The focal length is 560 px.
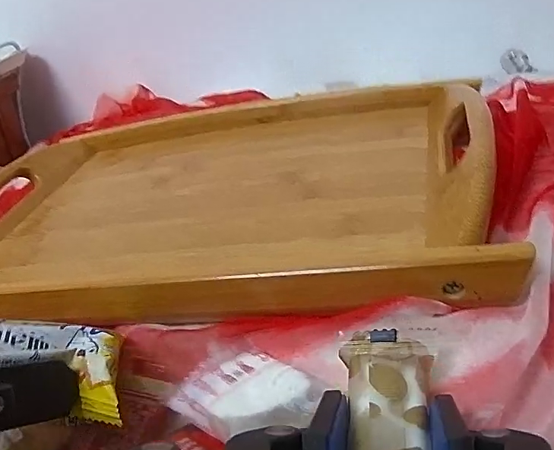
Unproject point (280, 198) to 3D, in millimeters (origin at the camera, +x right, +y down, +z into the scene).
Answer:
(2, -15, 326)

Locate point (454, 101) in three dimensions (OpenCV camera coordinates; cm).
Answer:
(11.6, -8.4, 36.0)

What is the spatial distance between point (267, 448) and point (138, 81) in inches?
28.58

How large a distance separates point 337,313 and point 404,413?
9.4 centimetres

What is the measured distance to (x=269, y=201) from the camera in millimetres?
324

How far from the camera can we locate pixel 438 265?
204mm

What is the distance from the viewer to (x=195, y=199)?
354mm

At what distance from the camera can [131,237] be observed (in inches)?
12.93

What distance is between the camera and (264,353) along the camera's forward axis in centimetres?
20.9

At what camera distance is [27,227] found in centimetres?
39.2

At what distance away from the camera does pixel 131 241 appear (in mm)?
323

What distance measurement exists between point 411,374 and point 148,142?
40.2cm

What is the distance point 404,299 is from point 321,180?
0.139 metres

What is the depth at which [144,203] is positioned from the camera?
0.370 m

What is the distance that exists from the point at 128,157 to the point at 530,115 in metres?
0.322

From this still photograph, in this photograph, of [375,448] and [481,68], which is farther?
[481,68]

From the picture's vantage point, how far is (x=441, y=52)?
641 millimetres

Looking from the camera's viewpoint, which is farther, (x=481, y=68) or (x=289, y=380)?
(x=481, y=68)

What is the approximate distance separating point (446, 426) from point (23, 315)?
0.786 ft

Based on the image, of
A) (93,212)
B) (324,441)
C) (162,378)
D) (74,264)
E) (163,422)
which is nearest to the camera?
(324,441)

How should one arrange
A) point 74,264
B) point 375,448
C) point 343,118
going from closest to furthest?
1. point 375,448
2. point 74,264
3. point 343,118

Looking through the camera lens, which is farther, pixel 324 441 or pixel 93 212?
pixel 93 212

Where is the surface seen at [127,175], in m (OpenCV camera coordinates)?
(-0.117, -0.039, 0.430)
